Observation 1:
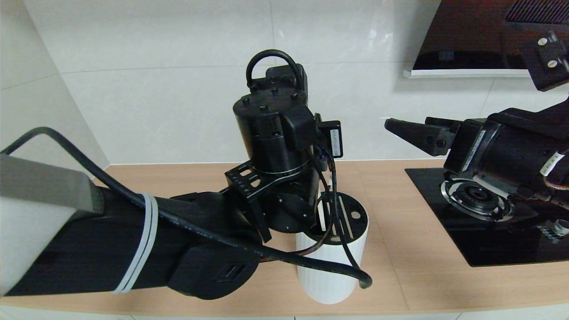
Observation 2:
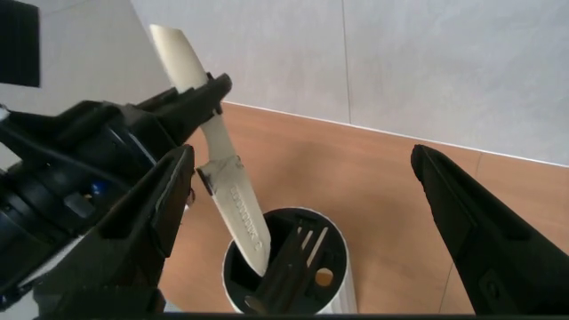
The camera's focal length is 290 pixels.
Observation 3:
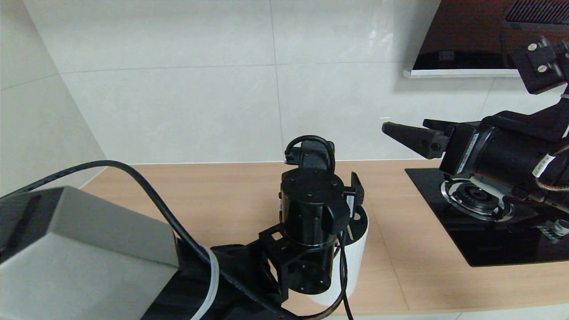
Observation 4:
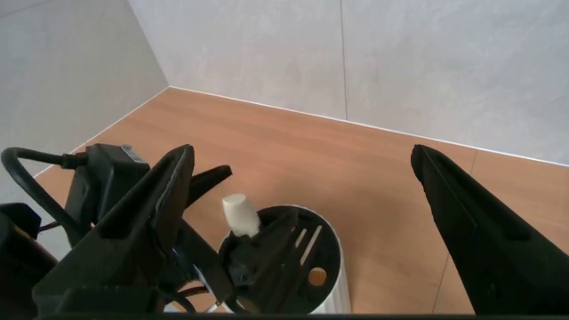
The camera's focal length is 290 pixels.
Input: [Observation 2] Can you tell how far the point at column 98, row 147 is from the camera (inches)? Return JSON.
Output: {"answer_in": 7.5}
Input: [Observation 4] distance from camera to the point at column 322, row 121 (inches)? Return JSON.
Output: {"answer_in": 32.5}
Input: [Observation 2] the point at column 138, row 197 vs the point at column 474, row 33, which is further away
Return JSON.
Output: {"answer": "point at column 474, row 33"}
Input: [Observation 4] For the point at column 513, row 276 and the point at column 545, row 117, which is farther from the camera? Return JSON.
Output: {"answer": "point at column 545, row 117"}
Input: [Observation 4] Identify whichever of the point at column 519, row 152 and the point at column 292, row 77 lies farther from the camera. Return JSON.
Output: {"answer": "point at column 292, row 77"}
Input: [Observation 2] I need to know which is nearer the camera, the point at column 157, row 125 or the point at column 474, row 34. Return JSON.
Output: {"answer": "point at column 157, row 125"}
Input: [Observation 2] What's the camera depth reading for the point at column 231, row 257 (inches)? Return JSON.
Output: {"answer_in": 12.9}
